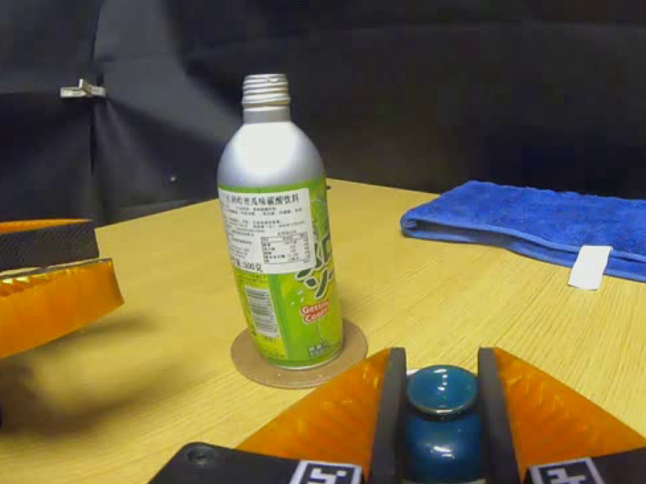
Question: Give me the range from the camera to the spot at (506, 101). Use millimeters.
Answer: approx. 497 mm

Question: Could you work out the distance between the teacup lid at (441, 430) and the spot at (547, 335)? Use millimeters.
Answer: approx. 209 mm

Question: Find the distance between the teacup lid at (441, 430) and the camera. Use millimeters.
Answer: approx. 110 mm

Question: When you look at this photo, can you tell me which of the two, the spot at (293, 393) or the spot at (143, 208), is positioned farther away from the camera that took it?
Answer: the spot at (143, 208)

Question: Tell me the distance from the viewpoint to the spot at (260, 21). Use millimeters.
Answer: approx. 756 mm

Question: Figure out whether the spot at (158, 323) or the spot at (547, 335) is nearer the camera.
Answer: the spot at (547, 335)

Question: What's the camera's distance to the spot at (338, 90)? Use millimeters.
Answer: approx. 702 mm

